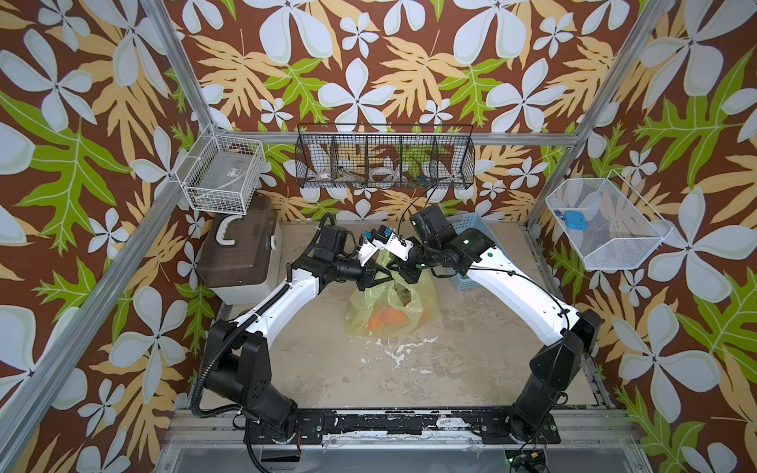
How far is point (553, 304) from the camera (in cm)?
47.2
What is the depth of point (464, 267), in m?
0.53
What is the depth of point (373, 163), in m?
1.01
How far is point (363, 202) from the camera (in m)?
1.19
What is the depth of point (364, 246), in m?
0.71
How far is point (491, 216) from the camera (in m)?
1.24
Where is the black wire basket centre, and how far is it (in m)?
(368, 157), 0.988 m
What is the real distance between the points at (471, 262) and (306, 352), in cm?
60.7
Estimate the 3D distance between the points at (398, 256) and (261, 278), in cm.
47.0
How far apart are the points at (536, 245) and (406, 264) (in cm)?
82.2
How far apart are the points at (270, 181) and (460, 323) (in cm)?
86.3
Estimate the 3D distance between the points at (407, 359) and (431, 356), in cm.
7.4
